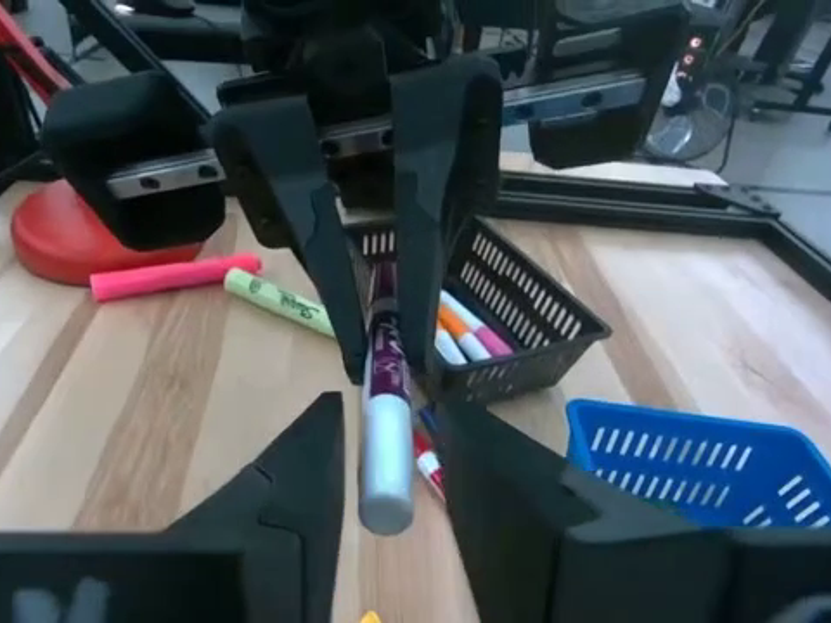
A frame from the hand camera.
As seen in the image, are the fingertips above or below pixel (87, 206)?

below

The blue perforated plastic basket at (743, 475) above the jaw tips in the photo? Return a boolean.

false

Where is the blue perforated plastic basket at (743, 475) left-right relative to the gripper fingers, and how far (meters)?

0.188 meters to the right

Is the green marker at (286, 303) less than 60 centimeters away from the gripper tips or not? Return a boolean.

true

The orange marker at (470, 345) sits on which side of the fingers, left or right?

right

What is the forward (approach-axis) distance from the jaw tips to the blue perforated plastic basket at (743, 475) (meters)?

roughly 0.133 meters

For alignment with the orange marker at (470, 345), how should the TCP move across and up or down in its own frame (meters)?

0.074 meters to the right / 0.089 meters down

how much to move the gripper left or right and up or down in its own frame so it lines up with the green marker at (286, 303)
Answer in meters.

0.046 meters to the left / 0.071 meters down

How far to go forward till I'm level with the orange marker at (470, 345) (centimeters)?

roughly 23.7 centimeters

